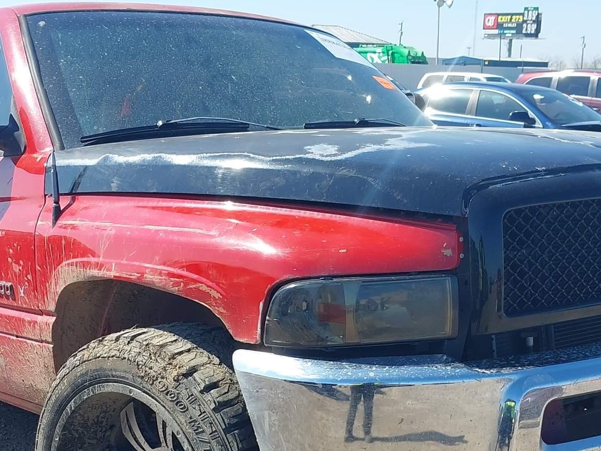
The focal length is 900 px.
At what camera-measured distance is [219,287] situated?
7.14 feet

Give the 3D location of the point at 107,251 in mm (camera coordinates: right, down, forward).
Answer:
(-541, 76, 2537)

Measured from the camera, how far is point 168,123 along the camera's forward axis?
3049mm

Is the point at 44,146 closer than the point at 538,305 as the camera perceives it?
No

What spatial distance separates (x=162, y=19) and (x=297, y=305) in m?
1.85

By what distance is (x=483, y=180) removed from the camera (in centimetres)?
208

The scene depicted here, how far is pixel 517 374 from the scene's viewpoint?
75.7 inches

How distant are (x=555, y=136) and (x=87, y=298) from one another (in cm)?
150

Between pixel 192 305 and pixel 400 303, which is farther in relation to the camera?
pixel 192 305

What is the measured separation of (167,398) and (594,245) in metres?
1.12

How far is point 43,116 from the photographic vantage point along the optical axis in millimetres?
3010

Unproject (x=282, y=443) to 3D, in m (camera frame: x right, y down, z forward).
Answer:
(-0.04, 0.49, 1.99)

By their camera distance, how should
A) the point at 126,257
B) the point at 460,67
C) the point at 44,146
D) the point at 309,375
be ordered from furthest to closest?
the point at 460,67, the point at 44,146, the point at 126,257, the point at 309,375

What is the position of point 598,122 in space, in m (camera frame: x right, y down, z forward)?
(3.88, -1.32, 11.93)

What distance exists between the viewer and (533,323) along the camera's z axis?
208 cm

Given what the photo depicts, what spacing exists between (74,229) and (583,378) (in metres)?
1.52

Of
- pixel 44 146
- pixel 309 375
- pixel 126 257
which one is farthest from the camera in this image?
pixel 44 146

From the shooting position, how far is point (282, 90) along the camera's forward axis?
11.2 ft

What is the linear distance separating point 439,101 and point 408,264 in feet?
38.0

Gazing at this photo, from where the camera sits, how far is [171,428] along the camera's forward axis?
7.46 feet

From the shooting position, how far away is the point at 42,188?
288cm

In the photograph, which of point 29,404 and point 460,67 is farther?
point 460,67

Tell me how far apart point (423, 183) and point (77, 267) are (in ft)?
3.69
